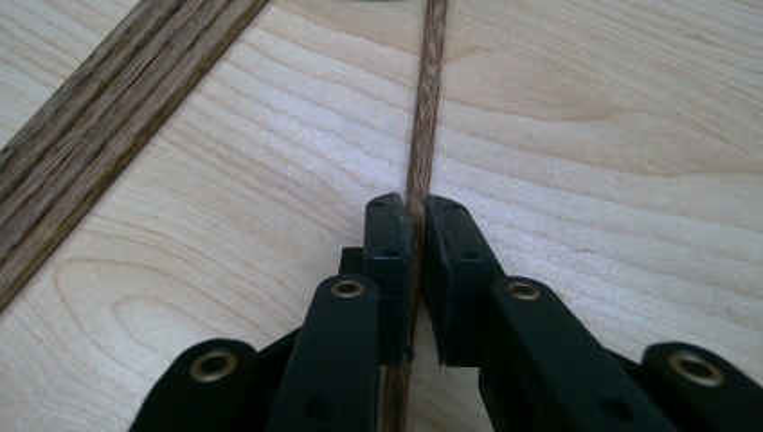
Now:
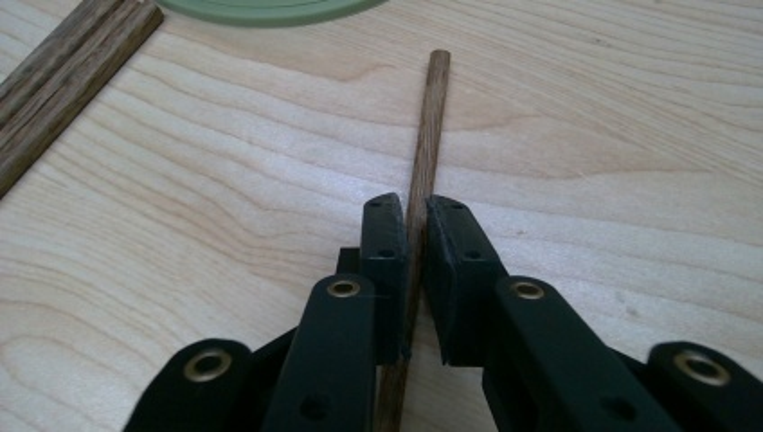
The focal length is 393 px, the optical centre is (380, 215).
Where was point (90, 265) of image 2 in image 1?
[196, 231]
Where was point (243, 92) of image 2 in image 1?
[340, 67]
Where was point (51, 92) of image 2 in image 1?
[150, 55]
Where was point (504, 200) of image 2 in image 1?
[604, 194]
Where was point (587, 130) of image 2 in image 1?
[686, 128]
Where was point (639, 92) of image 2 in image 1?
[740, 92]
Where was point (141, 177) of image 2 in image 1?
[241, 146]
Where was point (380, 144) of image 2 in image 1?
[480, 129]
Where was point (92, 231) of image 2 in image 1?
[196, 198]
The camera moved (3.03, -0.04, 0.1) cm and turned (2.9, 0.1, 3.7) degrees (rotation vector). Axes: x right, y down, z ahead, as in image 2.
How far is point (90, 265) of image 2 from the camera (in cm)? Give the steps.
In image 1: (196, 231)
Lens distortion: small
With the camera's turn undone = (196, 231) rotated by (-2.9, -0.1, -3.7) degrees = (196, 263)
Disparity in x = 196 − 90 = 106 px
Pixels from centre = 196 − 380 = -184 px
Depth = (focal length × move right − pixels from centre × move ahead) / disparity = (393 × 3.03 − (-184) × 0.1) / 106 = (1190.79 − (-18.4)) / 106 = 1209.19 / 106 = 11.4 cm
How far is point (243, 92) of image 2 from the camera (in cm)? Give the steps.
In image 1: (340, 67)
Lens distortion: small
With the camera's turn undone = (340, 67) rotated by (-2.9, -0.1, -3.7) degrees = (331, 92)
Disparity in x = 331 − 243 = 88 px
Pixels from centre = 331 − 380 = -49 px
Depth = (focal length × move right − pixels from centre × move ahead) / disparity = (393 × 3.03 − (-49) × 0.1) / 88 = (1190.79 − (-4.9)) / 88 = 1195.69 / 88 = 13.6 cm
